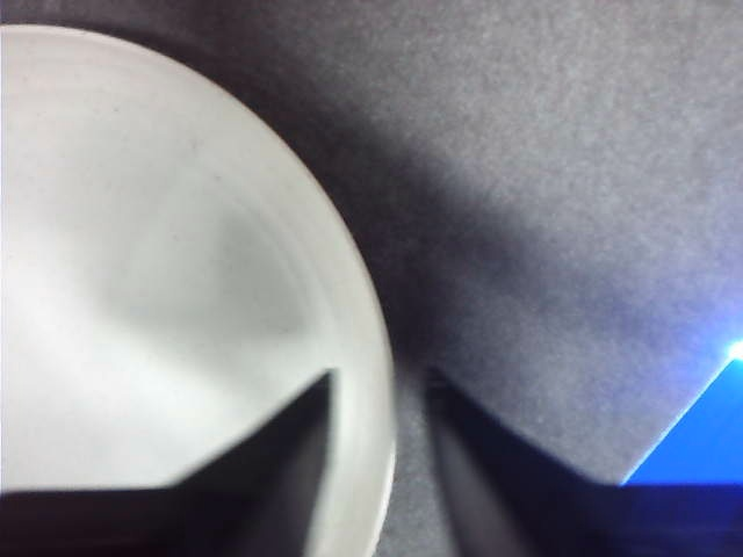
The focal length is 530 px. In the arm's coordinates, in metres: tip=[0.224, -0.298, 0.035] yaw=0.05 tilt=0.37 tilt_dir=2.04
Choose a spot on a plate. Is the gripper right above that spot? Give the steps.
Plate: at (152, 257)
Going straight down, the gripper lands at: (385, 377)
Offset right in the image ≈ -0.068 m
Offset up in the image ≈ 0.033 m
Image right, in the arm's axes = (cos(yaw), sin(yaw)) = (cos(0.05), sin(0.05)) = (0.999, 0.050)
Image up, in the arm's axes = (-sin(yaw), cos(yaw)) = (-0.050, 0.999)
Move = offset right · image right + offset up · image up = -0.068 · (0.999, 0.050) + 0.033 · (-0.050, 0.999) = (-0.070, 0.030) m
New position = tip + move = (0.224, -0.298) + (-0.070, 0.030) = (0.154, -0.268) m
Distance to move = √((-0.070)² + 0.030²) = 0.076 m
Lined up (within 0.02 m)? 0.076 ≥ 0.02, so no
